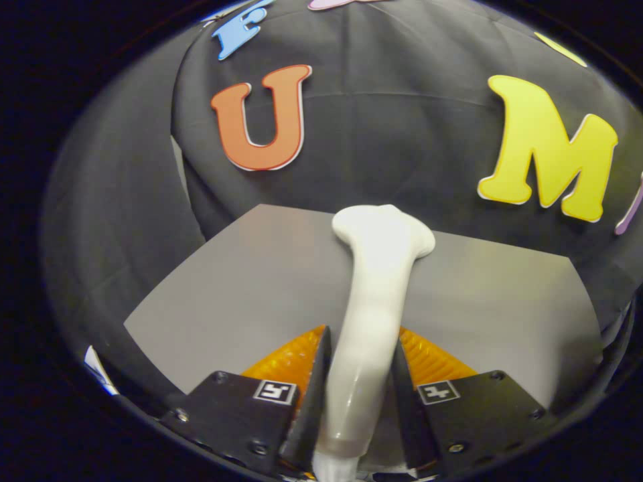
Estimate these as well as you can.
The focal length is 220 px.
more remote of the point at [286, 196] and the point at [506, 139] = point at [286, 196]
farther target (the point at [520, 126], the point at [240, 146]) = point at [240, 146]
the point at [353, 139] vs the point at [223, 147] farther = point at [223, 147]
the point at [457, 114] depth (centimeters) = 24.0
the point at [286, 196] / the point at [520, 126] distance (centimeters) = 50.2
